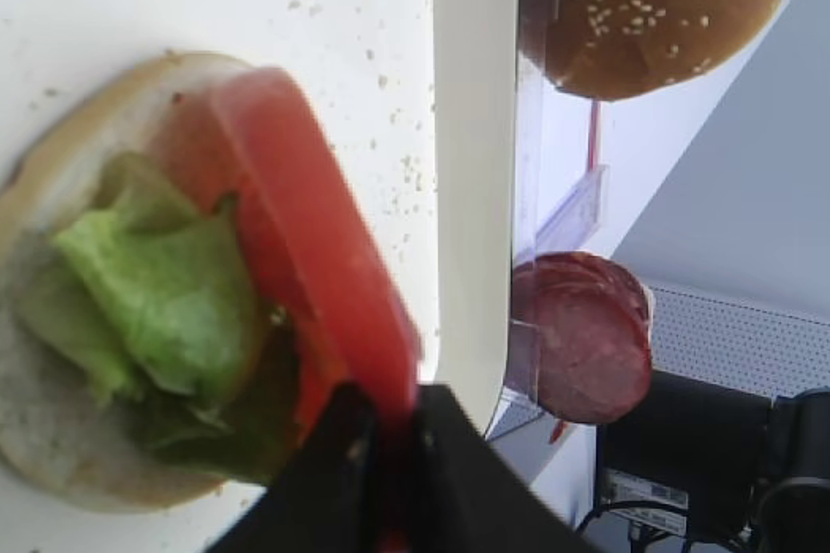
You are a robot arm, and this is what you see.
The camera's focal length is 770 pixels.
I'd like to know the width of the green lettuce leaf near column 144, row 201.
It measures about 1.4 cm.
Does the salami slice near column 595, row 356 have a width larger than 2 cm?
Yes.
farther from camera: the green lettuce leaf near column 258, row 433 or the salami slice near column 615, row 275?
The salami slice is further away.
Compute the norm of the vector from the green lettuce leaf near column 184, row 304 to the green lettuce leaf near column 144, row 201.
1.7 cm
